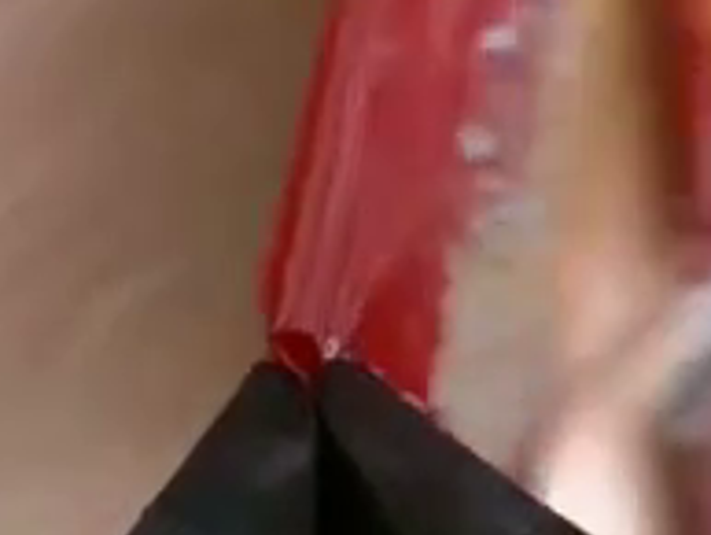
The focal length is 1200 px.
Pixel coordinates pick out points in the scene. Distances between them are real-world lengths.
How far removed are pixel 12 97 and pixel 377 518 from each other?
0.096 metres

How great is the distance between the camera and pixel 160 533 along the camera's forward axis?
72 millimetres

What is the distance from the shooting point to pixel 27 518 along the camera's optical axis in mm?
163

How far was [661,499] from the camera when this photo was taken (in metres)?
0.257

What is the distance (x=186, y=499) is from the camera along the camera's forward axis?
77 millimetres

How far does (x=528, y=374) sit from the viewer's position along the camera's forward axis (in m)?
0.223

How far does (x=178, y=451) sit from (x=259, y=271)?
0.030 meters

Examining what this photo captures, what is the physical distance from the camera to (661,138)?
0.242 metres

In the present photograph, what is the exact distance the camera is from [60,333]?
6.39 inches

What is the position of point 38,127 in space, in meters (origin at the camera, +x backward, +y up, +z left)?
(-0.156, 0.019, 0.043)

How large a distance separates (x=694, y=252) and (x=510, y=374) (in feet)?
0.192

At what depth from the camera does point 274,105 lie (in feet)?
0.595

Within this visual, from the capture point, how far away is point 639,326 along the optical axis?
0.246 m

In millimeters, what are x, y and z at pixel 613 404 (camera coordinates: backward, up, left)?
(-244, -26, -49)

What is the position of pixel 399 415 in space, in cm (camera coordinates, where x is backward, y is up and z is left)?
(-9.4, -1.1, -0.3)

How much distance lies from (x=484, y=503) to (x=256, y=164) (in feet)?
0.356
